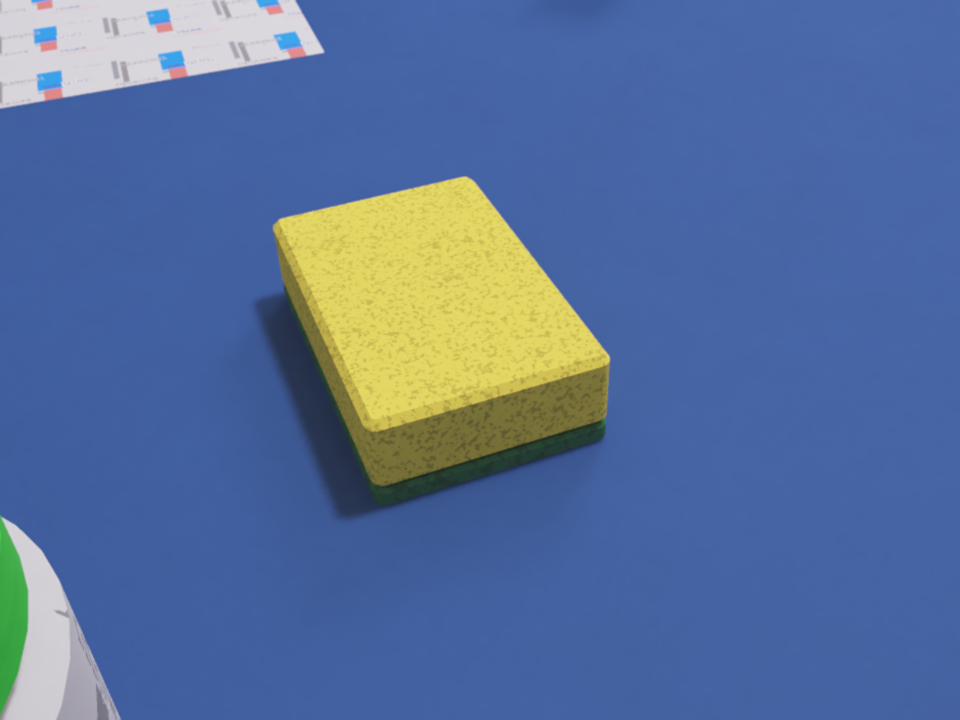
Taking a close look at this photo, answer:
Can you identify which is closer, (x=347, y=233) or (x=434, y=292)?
(x=434, y=292)

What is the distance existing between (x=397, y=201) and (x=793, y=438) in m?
0.133

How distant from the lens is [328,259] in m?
0.302

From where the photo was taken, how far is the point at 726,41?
471 mm

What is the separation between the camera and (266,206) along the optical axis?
1.242 ft

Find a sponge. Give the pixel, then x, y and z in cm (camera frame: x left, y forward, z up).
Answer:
[439, 338], at (1.0, 27.4, 0.5)

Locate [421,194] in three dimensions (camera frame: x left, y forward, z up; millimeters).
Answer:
(18, 327, 50)

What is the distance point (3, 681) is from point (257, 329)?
0.207 metres

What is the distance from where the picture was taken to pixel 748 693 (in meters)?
0.225

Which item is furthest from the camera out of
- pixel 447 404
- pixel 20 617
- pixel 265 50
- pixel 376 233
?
pixel 265 50

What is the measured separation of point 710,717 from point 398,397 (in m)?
0.099

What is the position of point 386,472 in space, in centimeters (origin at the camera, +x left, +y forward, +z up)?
(2.3, 26.1, -2.7)

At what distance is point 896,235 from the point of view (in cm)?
35.3

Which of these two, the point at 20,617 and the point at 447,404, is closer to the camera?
the point at 20,617

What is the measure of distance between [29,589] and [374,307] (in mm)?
153

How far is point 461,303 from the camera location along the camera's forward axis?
0.285 metres

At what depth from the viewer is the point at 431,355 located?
0.882ft

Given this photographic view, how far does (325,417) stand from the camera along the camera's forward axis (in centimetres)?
29.4
